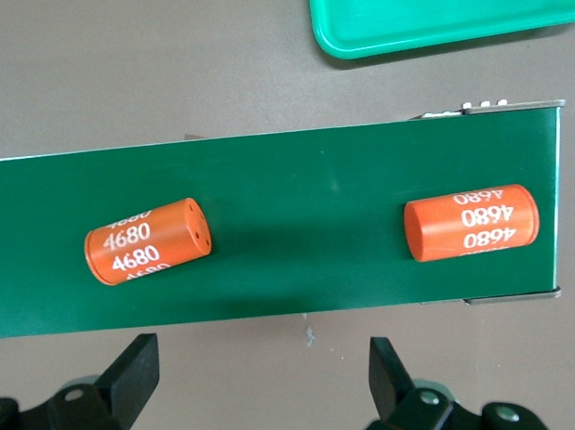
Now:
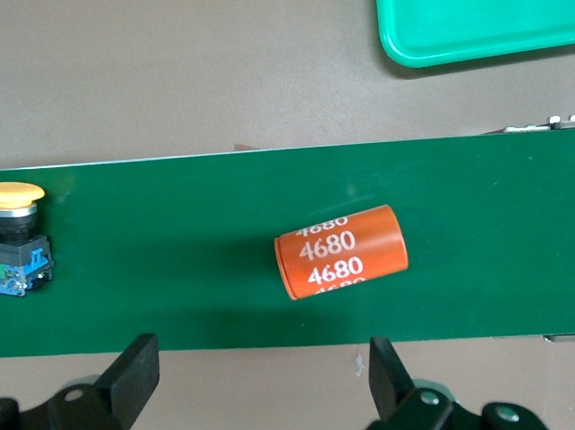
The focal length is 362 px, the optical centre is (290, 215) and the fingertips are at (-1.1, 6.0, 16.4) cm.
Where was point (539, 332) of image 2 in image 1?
[459, 296]
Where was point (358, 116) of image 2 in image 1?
[299, 105]
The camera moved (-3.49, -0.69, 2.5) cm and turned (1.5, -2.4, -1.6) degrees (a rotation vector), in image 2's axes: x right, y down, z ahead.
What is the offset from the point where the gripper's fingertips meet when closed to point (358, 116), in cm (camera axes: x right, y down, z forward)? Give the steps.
Match in image 1: (299, 105)
Lens distortion: small
With the camera's turn undone = (299, 105) rotated by (-1.5, 2.4, 1.6) degrees = (317, 116)
Parallax in x = 317 - 358 = -41 px
Pixels from centre = 317 - 290 = 27 px
Depth = (focal length * move right - pixels from centre * move ahead) / parallax = (362 * (-3.49) - 27 * 2.5) / (-41) = (-1263.38 - 67.5) / (-41) = -1330.88 / (-41) = 32.5 cm
Right of the camera = (x - centre x) * depth / focal length = (358 - 290) * 32.5 / 362 = 6.1 cm
Down from the camera = (y - centre y) * depth / focal length = (116 - 215) * 32.5 / 362 = -8.9 cm
Offset = (right, down, depth) - fingertips = (6.1, -8.9, 32.5) - (-1.1, 6.0, 16.4) = (7.2, -14.9, 16.1) cm
Would closing now pinch that exact spot? no
